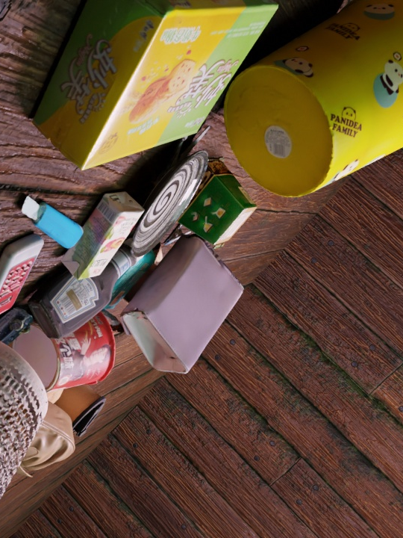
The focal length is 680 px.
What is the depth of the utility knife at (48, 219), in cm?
78.8
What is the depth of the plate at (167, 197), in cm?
96.9
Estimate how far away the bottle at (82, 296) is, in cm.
98.2
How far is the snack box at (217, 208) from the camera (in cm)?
111.6
